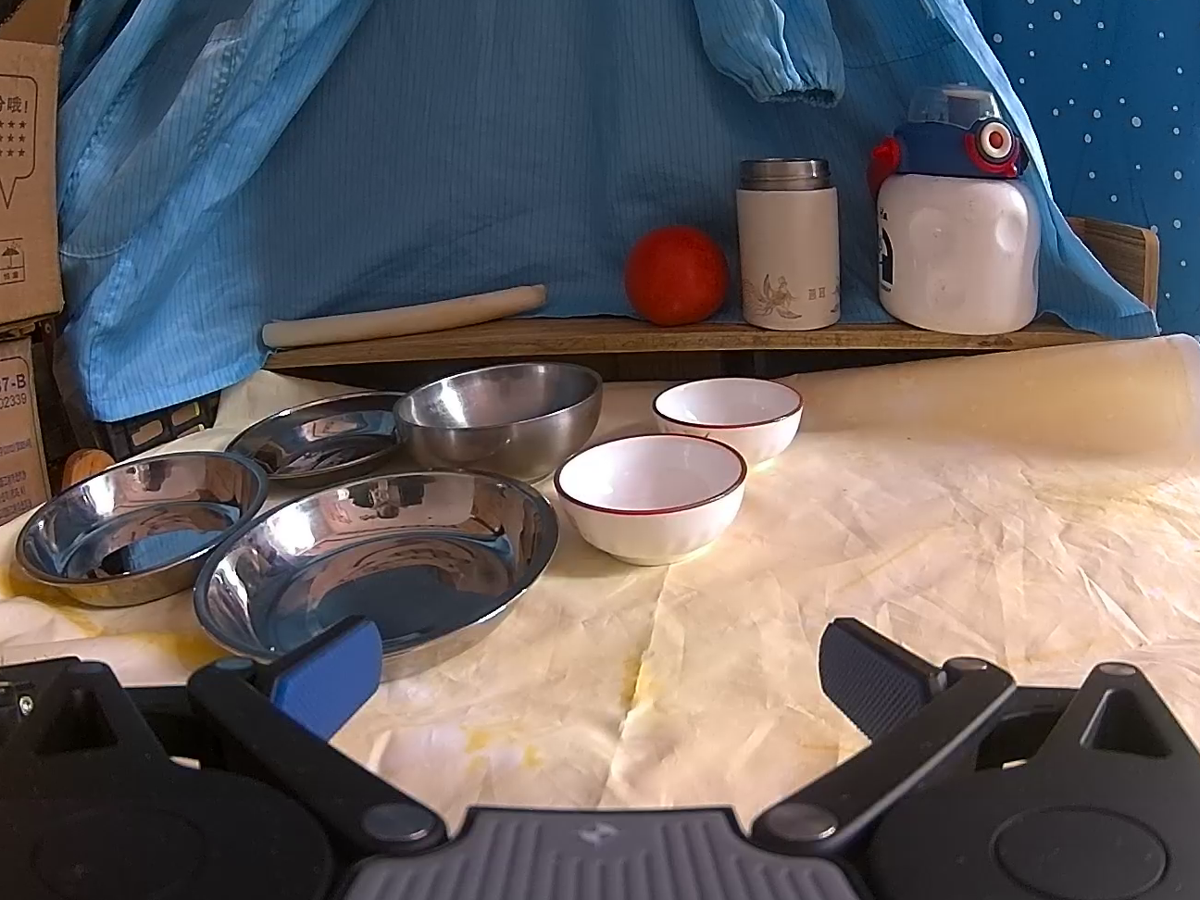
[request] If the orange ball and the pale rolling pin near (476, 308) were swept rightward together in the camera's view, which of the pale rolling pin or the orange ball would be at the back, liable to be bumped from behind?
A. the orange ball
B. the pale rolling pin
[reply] B.
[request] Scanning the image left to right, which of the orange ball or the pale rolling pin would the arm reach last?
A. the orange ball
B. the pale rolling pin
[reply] A.
